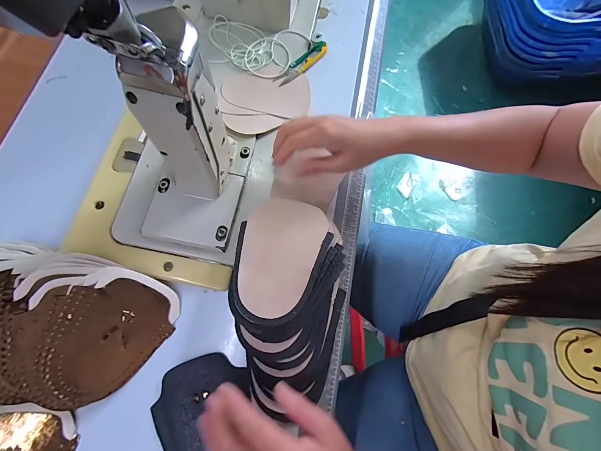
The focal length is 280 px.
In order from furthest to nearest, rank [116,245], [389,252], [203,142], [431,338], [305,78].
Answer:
[389,252], [305,78], [431,338], [116,245], [203,142]

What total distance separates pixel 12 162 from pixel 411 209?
3.721 feet

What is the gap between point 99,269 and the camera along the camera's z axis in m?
0.299

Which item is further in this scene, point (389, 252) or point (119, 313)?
point (389, 252)

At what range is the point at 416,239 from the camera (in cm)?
48.8

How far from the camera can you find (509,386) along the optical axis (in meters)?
0.241

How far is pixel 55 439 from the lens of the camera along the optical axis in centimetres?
27.9

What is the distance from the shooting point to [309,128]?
0.990 feet

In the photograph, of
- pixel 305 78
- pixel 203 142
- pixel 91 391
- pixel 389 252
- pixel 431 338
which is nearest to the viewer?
pixel 203 142

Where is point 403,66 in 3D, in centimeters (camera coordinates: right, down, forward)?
(50.4, -78.0, 136.9)

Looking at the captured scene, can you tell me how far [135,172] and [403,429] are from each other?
51.0 cm

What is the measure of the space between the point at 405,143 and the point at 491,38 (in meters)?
1.261

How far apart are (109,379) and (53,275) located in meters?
0.120

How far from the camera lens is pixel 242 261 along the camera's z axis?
0.975ft

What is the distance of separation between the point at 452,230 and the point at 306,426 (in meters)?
1.059

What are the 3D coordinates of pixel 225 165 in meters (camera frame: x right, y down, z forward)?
(-0.094, -0.076, 0.352)

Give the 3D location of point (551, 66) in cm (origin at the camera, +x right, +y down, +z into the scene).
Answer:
(96.3, -61.1, 107.3)

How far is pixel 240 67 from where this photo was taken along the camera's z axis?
410 mm

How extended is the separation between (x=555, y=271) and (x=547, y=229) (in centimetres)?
111.6

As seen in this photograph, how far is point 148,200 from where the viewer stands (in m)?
0.341

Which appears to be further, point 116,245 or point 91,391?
point 116,245

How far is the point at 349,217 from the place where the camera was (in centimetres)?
36.2

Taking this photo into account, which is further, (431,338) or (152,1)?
(152,1)
